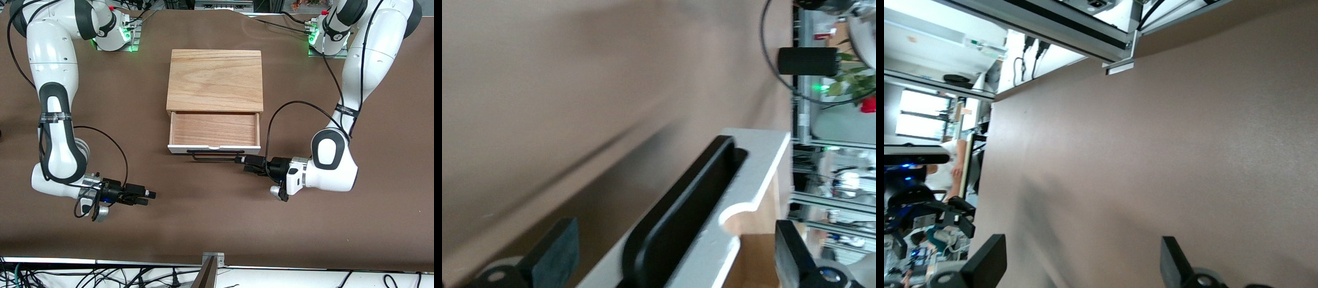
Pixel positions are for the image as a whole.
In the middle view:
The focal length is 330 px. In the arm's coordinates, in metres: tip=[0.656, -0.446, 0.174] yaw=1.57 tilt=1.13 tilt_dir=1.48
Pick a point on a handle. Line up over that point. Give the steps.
Handle: pixel (679, 220)
Where the gripper would land: (457, 170)
Gap right in the picture ≈ 0.044 m
Gap up in the picture ≈ -0.027 m
Picture right, in the arm's axes = (cos(yaw), sin(yaw)) = (cos(1.57), sin(1.57)) = (0.001, 1.000)
Picture up, in the arm's axes = (-sin(yaw), cos(yaw)) = (-1.000, 0.001)
Move = gap right · picture right + gap up · picture up = 0.044 · (0.001, 1.000) + (-0.027) · (-1.000, 0.001) = (0.027, 0.044) m
Goal = tip + move = (0.656, -0.446) + (0.027, 0.044) = (0.683, -0.402) m
Length of the move = √(0.027² + 0.044²) = 0.052 m
Lined up before moving (within 0.02 m)? 0.052 ≥ 0.02, so no
